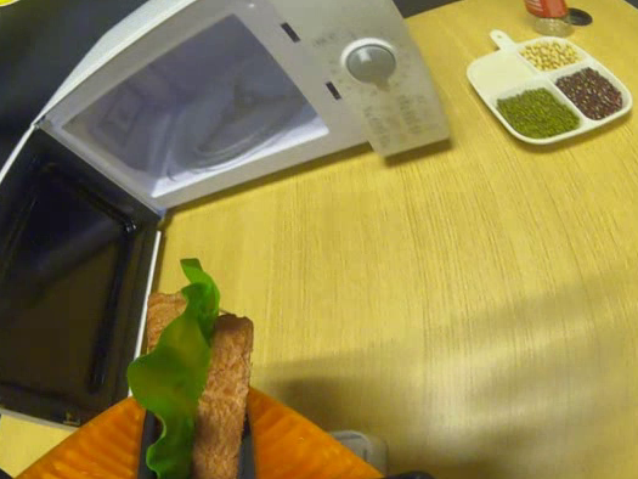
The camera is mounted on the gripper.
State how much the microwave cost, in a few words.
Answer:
Can't tell from the photo.
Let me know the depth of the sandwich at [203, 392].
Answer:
Approx. 114 mm
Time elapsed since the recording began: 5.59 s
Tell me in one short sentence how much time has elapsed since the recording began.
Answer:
5.59 s have elapsed since the recording began.
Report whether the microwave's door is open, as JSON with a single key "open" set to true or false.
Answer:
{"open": true}
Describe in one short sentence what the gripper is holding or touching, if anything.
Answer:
The gripper is holding what looks like a sandwich, with brown bread-like pieces around a green leaf.
